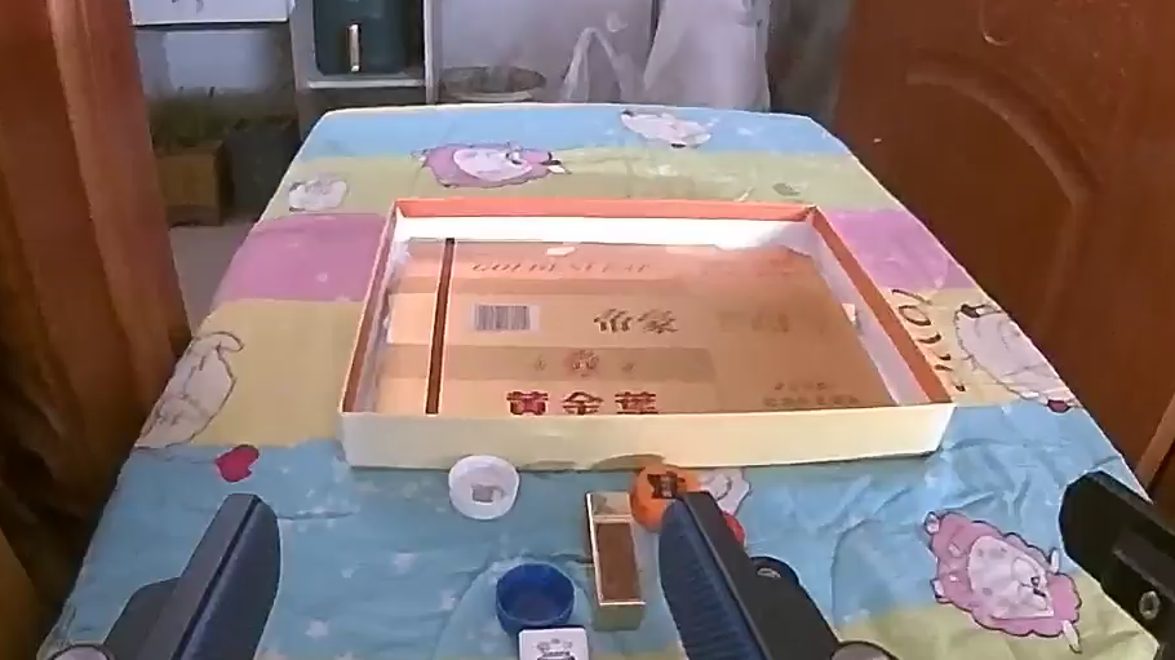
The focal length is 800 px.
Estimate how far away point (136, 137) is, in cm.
38.4
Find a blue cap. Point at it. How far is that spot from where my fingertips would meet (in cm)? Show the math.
Where the fingertips would meet: pixel (472, 510), depth ≈ 13.1 cm
Blue cap: pixel (536, 598), depth ≈ 29.4 cm
Forward = object depth − fingertip depth = 29.4 − 13.1 = 16.3 cm
Right of the fingertips ≈ 2.5 cm
Down from the fingertips ≈ 8.0 cm
Total distance = √(forward² + right² + down²) = √(16.3² + 2.5² + 8.0²) = 18.3 cm
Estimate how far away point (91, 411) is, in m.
0.35
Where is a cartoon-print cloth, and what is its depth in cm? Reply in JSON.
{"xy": [998, 563], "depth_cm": 28.8}
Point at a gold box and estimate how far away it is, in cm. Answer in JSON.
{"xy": [617, 559], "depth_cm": 29.5}
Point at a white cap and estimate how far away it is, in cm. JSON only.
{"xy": [484, 486], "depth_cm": 34.1}
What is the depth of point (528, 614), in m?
0.29
